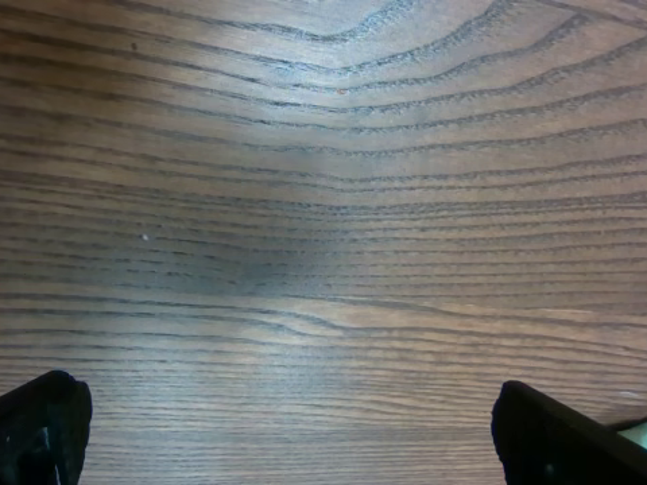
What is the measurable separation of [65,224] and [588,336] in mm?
243

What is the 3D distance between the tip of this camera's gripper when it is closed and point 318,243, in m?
0.084

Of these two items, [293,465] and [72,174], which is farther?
[293,465]

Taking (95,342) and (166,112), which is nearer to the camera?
(166,112)

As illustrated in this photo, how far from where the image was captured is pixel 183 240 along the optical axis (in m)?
0.157

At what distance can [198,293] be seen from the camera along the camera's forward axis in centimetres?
16.7

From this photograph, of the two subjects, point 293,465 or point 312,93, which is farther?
point 293,465

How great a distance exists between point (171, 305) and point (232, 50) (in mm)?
95

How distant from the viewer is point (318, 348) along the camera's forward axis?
0.191 meters

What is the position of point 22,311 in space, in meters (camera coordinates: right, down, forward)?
(-0.111, 0.026, 0.151)

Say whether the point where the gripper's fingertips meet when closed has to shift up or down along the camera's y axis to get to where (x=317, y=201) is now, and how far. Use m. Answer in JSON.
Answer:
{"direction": "up", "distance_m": 0.049}

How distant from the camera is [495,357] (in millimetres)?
220

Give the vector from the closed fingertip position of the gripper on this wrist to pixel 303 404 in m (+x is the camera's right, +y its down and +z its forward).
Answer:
(0.000, 0.041, 0.108)

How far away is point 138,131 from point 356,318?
0.114 metres

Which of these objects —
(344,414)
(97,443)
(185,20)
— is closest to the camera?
(185,20)

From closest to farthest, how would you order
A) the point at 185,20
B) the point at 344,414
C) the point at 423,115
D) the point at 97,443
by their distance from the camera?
the point at 185,20, the point at 423,115, the point at 97,443, the point at 344,414

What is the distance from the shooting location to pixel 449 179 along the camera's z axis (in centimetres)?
17.5

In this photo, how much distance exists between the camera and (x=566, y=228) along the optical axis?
0.652ft

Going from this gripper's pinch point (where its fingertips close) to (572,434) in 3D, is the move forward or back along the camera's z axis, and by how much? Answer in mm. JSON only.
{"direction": "back", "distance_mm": 20}

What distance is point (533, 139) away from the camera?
0.580 ft

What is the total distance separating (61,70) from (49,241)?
5.7 centimetres

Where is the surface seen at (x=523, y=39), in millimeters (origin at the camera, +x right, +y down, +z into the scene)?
(70, -72, 160)

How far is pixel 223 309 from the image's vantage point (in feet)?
0.564

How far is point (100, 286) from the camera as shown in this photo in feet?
0.510

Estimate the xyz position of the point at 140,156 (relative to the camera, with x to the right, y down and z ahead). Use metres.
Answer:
(-0.061, -0.029, 0.142)

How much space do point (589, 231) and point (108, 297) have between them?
20.4cm

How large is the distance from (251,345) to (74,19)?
5.18 inches
